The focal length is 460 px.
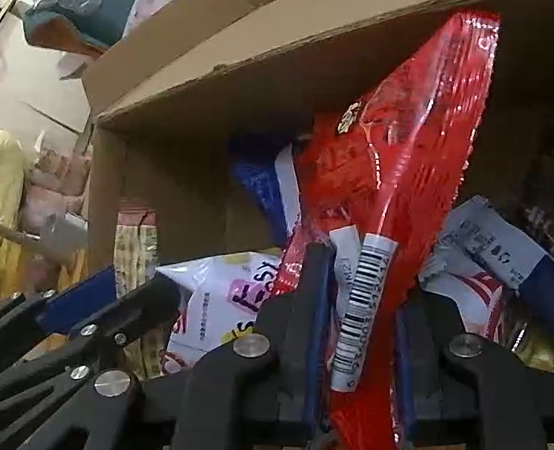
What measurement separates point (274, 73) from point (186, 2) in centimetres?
18.1

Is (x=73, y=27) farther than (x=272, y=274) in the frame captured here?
Yes

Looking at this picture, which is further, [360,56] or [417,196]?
[360,56]

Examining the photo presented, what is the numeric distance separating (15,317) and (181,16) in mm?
224

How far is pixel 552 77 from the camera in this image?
139 millimetres

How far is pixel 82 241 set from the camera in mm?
1632

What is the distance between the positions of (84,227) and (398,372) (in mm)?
1845

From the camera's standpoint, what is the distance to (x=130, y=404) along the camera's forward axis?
2.79 inches

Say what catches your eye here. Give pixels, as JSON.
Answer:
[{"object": "red snack bag", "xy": [392, 163]}]

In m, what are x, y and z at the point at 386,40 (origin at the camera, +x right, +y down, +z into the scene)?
(0.032, -0.055, 0.125)

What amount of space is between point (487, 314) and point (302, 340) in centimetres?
7.8

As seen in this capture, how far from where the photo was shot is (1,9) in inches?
84.31

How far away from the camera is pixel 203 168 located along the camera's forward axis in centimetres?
30.4

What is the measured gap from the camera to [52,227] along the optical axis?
158.9cm

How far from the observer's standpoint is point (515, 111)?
0.176m

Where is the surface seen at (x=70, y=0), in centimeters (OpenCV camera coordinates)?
(-24.9, -24.0, 44.2)

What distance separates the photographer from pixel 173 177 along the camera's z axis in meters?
0.288

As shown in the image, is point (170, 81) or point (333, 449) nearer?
point (333, 449)
